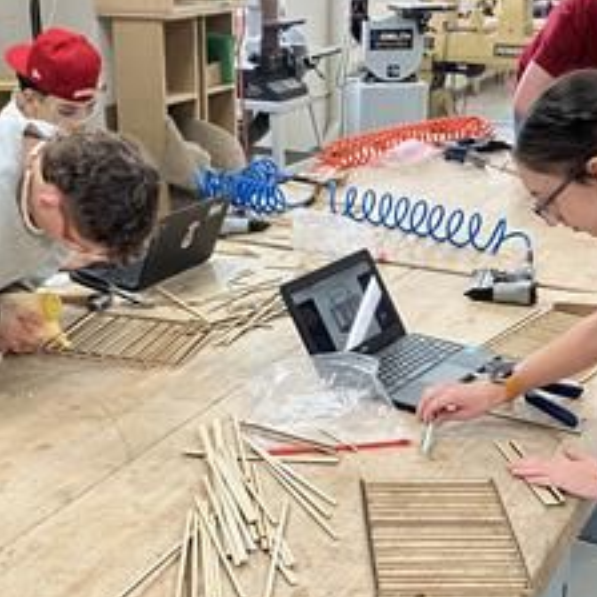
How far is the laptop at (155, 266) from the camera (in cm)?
229.1
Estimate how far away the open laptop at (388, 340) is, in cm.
183.8
